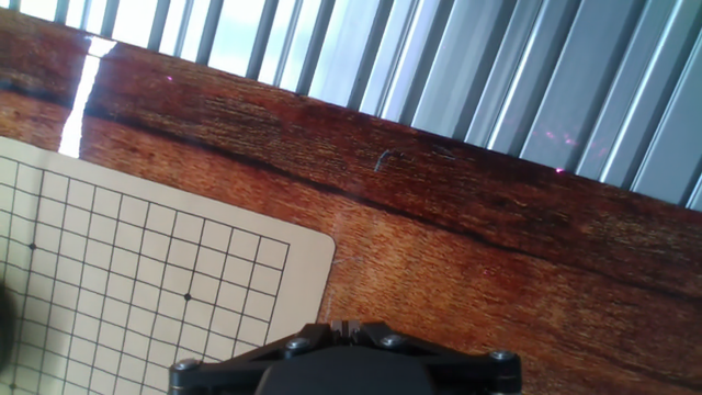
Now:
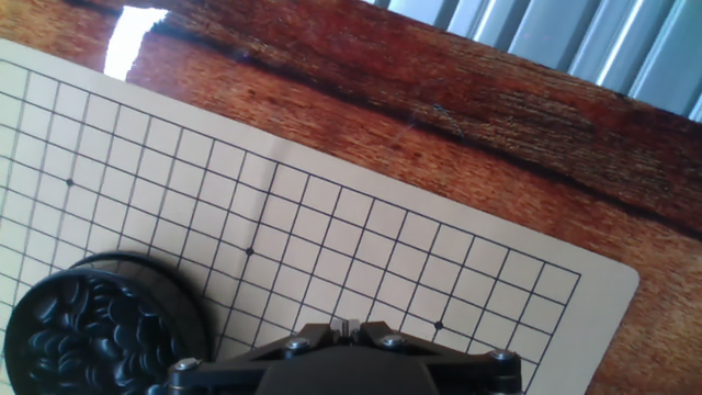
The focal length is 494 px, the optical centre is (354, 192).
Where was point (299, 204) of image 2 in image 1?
[65, 203]
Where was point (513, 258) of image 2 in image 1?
[237, 235]
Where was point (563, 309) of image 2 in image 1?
[281, 274]
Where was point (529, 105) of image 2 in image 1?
[229, 108]
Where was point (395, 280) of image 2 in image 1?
[148, 262]
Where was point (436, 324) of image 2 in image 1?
[185, 296]
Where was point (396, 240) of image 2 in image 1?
[144, 228]
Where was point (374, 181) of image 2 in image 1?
[120, 179]
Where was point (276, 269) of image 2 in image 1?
[56, 260]
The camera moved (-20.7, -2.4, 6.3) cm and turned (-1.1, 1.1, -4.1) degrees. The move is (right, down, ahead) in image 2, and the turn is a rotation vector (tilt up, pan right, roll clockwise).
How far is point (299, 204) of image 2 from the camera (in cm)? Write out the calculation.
Same point in image 1: (65, 203)
Lens distortion: small
Corrected for the turn = (65, 203) rotated by (1.1, -1.1, 4.1) degrees = (52, 172)
Disparity in x = 52 - 299 = -247 px
Pixels from centre = 52 - 354 = -302 px
Depth = (focal length * move right - pixels from centre * move ahead) / disparity = (494 * (-20.7) - (-302) * 6.3) / (-247) = (-10225.8 - (-1902.6)) / (-247) = -8323.2 / (-247) = 33.7 cm
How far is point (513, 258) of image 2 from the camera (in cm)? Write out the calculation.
Same point in image 1: (237, 235)
Lens distortion: small
Corrected for the turn = (237, 235) rotated by (1.1, -1.1, 4.1) degrees = (225, 217)
Disparity in x = 225 - 513 = -288 px
Pixels from centre = 225 - 354 = -129 px
Depth = (focal length * move right - pixels from centre * move ahead) / disparity = (494 * (-20.7) - (-129) * 6.3) / (-288) = (-10225.8 - (-812.7)) / (-288) = -9413.1 / (-288) = 32.7 cm
